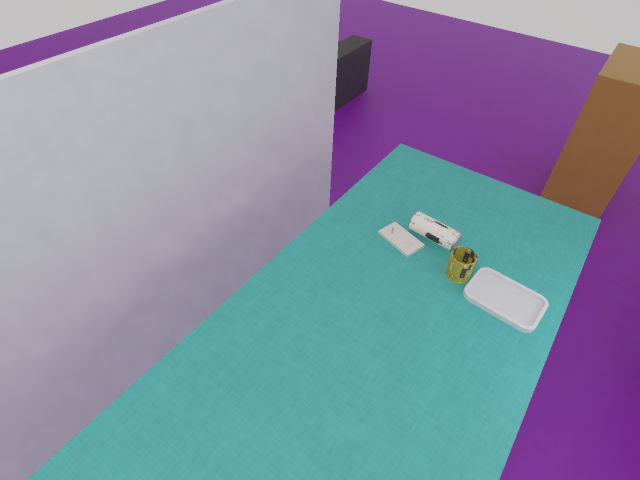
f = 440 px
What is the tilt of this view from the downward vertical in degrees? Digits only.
46

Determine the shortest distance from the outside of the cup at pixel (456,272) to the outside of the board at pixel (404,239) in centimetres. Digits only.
8.4

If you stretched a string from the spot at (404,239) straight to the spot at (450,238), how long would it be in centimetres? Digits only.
11.6

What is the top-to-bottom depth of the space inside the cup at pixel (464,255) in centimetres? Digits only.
6.0

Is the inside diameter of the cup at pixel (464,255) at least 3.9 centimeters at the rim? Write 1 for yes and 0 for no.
1

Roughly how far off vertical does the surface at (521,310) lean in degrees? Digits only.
90

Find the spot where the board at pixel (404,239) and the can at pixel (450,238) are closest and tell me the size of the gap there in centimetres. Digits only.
1.0

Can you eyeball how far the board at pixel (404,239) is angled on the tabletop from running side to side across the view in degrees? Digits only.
53

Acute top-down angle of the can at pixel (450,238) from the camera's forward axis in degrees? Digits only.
50

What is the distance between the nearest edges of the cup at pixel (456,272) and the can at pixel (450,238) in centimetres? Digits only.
3.5

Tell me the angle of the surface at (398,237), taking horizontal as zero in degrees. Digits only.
3

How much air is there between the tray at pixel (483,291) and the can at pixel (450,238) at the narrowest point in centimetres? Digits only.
8.1

